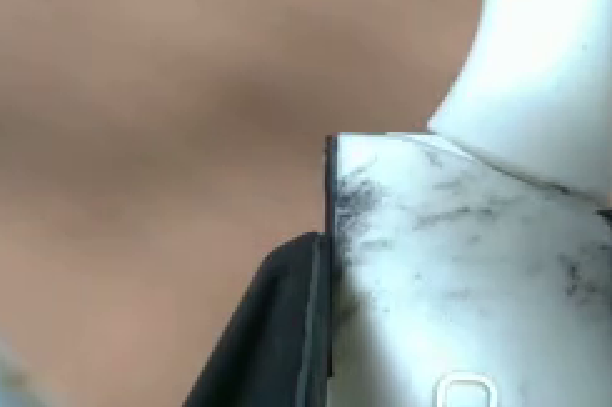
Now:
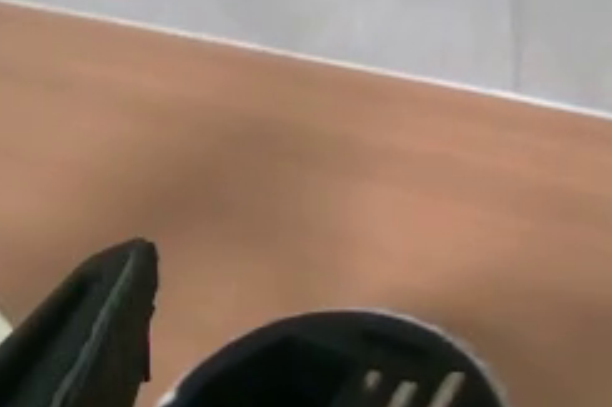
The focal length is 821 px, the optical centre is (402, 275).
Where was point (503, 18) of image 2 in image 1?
out of view
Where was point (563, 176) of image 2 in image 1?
out of view
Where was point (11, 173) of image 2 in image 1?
[235, 2]
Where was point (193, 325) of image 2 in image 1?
hidden
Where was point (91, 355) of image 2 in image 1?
on the gripper
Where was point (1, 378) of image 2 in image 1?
on the gripper
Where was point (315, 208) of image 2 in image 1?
hidden
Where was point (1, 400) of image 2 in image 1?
on the gripper
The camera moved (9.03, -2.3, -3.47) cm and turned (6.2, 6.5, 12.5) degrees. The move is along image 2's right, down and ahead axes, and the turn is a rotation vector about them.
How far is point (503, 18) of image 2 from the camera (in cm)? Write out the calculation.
Match in image 1: out of view, so can't triangulate
Estimated depth ≈ 65.8 cm
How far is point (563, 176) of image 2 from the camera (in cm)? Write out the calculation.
Match in image 1: out of view, so can't triangulate
Estimated depth ≈ 64.1 cm
